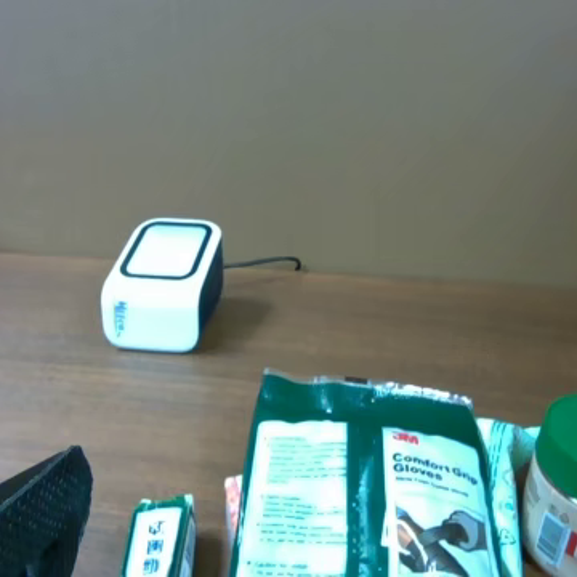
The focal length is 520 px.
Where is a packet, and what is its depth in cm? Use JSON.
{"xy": [366, 502], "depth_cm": 25.7}
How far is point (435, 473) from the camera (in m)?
0.28
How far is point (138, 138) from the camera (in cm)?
59.7
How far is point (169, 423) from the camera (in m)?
0.38
